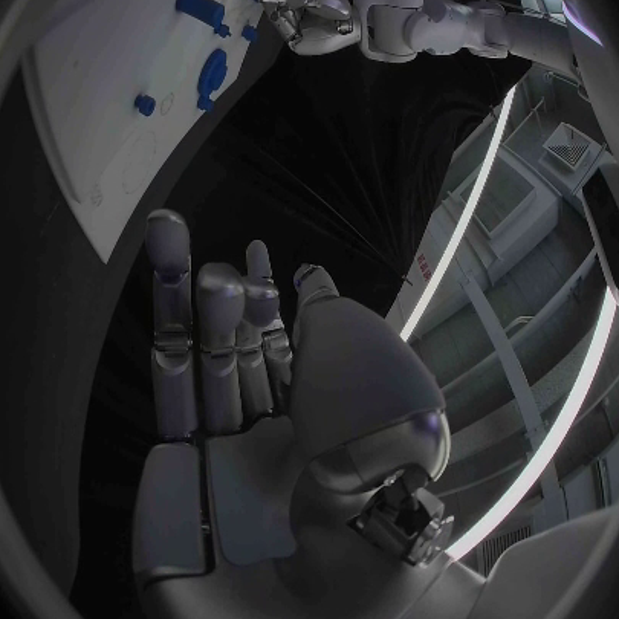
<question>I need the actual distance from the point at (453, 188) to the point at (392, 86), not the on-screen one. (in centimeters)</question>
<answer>217.2cm.</answer>
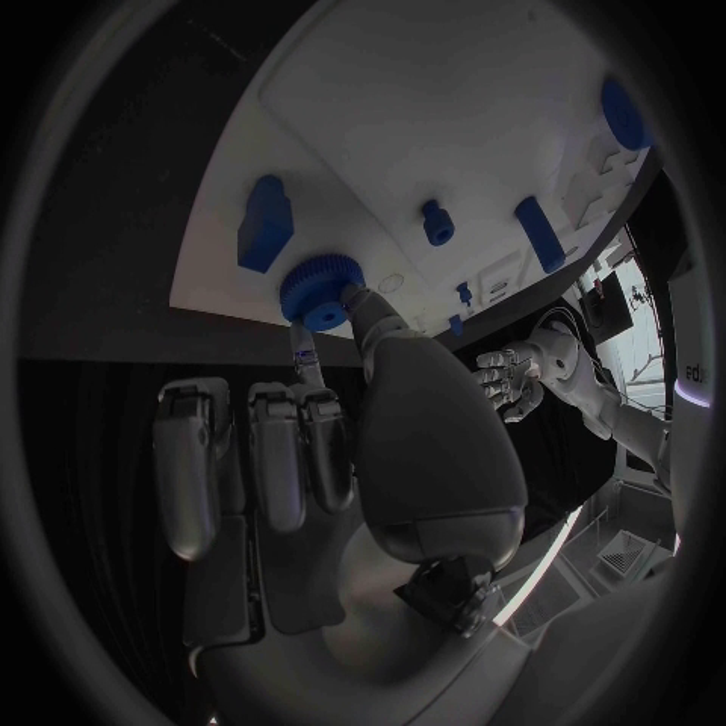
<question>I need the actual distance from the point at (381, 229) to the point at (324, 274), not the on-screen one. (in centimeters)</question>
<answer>3.9cm.</answer>
